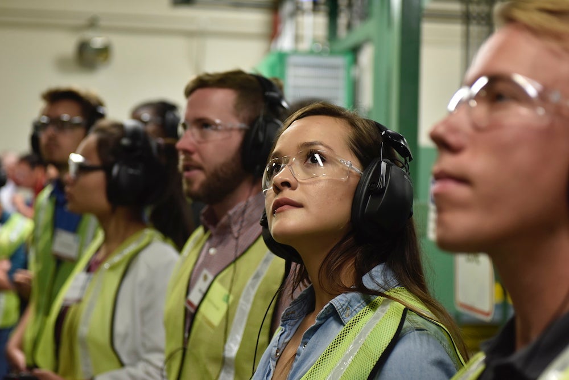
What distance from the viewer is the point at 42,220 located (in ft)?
10.6

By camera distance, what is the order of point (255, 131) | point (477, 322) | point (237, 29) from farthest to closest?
point (237, 29) > point (477, 322) > point (255, 131)

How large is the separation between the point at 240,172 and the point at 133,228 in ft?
2.33

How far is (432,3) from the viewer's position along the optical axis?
8.49 m

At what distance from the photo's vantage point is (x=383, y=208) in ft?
4.13

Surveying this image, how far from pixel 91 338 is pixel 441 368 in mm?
1433

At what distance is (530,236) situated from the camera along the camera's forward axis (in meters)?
0.73

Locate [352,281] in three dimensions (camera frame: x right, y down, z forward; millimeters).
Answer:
(141, 189, 1333)

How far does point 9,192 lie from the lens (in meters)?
7.51

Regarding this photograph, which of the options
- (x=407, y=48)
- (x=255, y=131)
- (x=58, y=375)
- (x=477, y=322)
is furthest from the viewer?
(x=477, y=322)

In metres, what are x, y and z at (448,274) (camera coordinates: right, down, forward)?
(0.93, 0.48, 3.64)

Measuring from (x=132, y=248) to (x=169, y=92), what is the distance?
261 inches

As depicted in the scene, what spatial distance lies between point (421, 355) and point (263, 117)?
3.48 ft

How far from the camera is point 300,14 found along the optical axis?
6219 millimetres

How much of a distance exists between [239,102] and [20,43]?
735 cm

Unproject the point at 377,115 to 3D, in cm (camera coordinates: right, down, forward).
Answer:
(50, -40, 344)

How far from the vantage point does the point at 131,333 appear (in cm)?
216

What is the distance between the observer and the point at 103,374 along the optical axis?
6.86 ft

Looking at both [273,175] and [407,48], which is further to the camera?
[407,48]

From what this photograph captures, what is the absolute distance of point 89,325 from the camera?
222 cm

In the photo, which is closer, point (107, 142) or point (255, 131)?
point (255, 131)

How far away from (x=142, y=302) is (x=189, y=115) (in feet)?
2.16

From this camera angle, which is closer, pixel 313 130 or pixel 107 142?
pixel 313 130
